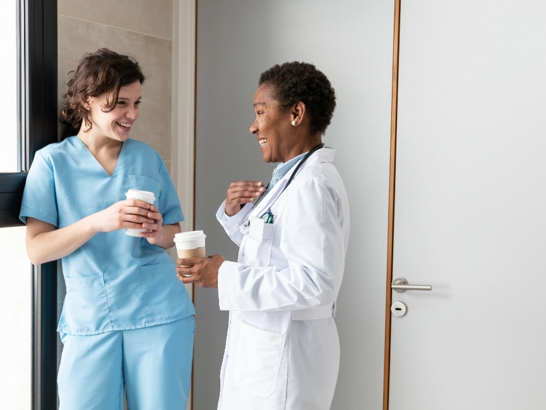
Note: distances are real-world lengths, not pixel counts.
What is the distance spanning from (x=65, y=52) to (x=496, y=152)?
1.47 m

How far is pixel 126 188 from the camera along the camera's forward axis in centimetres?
150

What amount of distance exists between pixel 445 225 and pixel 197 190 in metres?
1.03

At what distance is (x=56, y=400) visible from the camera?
5.31 ft

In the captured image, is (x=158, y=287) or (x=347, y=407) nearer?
(x=158, y=287)

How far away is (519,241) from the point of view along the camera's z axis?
173cm

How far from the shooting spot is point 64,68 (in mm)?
1623

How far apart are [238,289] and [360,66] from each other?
1.09 metres

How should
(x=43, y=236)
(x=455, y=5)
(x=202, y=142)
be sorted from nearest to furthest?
(x=43, y=236)
(x=455, y=5)
(x=202, y=142)

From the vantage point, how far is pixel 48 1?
1542mm

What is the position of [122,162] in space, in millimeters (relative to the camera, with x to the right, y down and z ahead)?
(-451, -126, 1501)

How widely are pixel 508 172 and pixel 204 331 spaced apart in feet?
4.49

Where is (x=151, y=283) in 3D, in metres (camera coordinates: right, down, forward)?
(-0.36, 0.23, 1.50)

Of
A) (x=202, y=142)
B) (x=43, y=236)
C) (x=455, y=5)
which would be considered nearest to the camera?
(x=43, y=236)

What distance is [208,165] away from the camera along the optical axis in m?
2.17

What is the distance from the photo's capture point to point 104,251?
1458 millimetres

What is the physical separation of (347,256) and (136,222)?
35.4 inches

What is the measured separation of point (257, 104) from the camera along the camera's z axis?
134 cm

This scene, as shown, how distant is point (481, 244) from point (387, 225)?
32 centimetres

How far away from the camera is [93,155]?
4.90ft

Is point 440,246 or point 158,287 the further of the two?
point 440,246

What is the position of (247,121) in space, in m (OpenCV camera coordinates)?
(-0.11, -0.35, 2.10)
